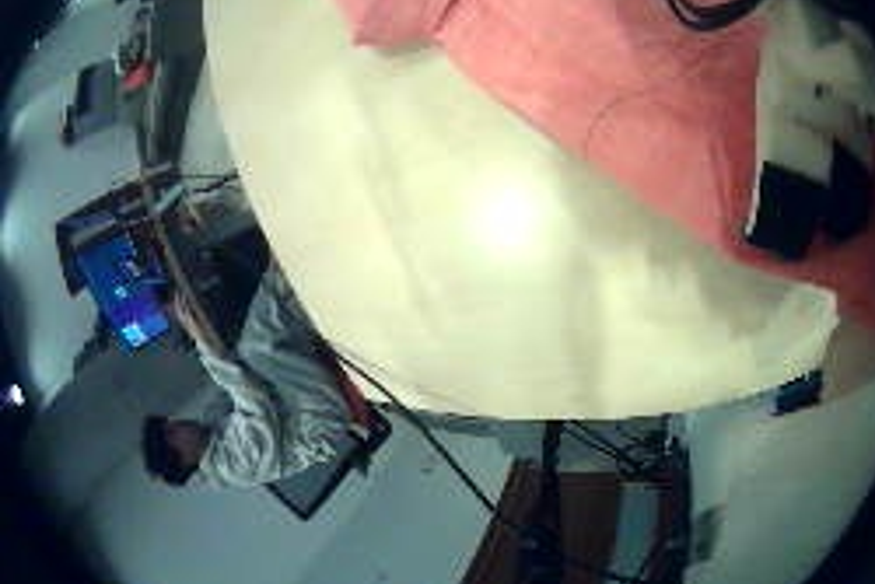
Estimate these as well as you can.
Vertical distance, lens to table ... 13.7 centimeters
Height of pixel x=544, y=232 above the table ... 0.0 centimeters
